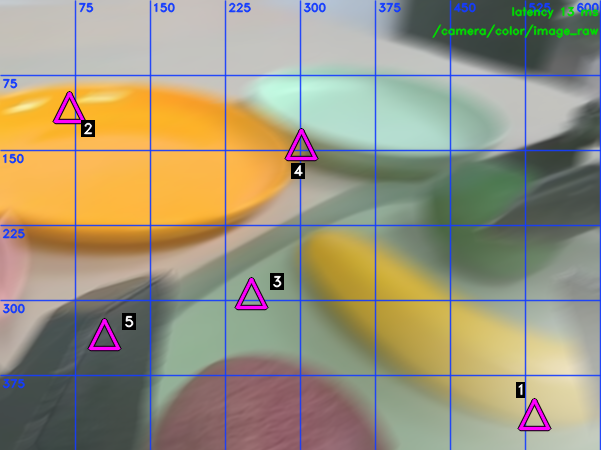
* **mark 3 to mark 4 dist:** 16.5 centimeters
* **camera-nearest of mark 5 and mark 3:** mark 5
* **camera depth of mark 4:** 39.2 centimeters
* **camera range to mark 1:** 19.9 centimeters
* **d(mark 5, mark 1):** 17.3 centimeters
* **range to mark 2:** 39.4 centimeters
